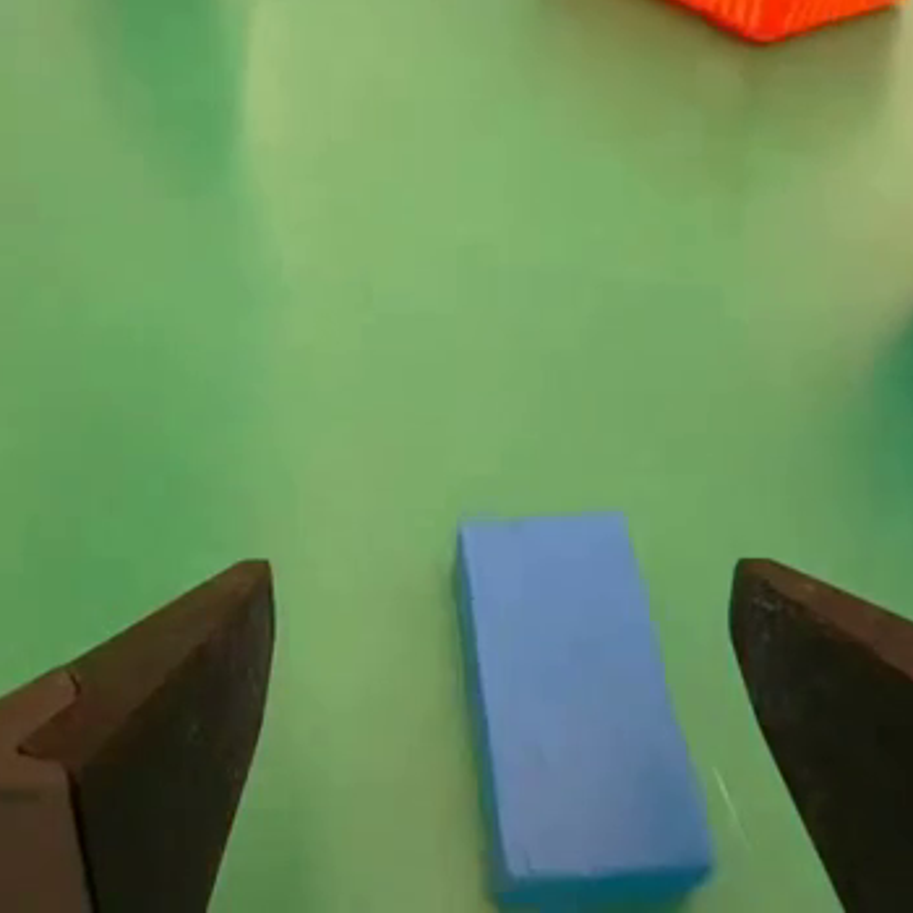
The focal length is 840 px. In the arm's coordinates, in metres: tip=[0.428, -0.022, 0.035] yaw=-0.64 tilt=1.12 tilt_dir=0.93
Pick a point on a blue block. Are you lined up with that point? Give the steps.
Blue block: at (572, 705)
Spot straight below the gripper: (486, 693)
Error right in the image ≈ 0.013 m
Error up in the image ≈ -0.001 m
Image right, in the arm's axes = (cos(yaw), sin(yaw)) = (cos(-0.64), sin(-0.64)) = (0.802, -0.597)
Image up, in the arm's axes = (-sin(yaw), cos(yaw)) = (0.597, 0.802)
Move = error right × image right + error up × image up = 0.013 × (0.802, -0.597) + (-0.001) × (0.597, 0.802) = (0.010, -0.009) m
Target = tip + move = (0.428, -0.022) + (0.010, -0.009) = (0.438, -0.031) m
Distance to move = √(0.010² + (-0.009)²) = 0.013 m
Lined up (within 0.02 m)? 0.013 < 0.02, so yes
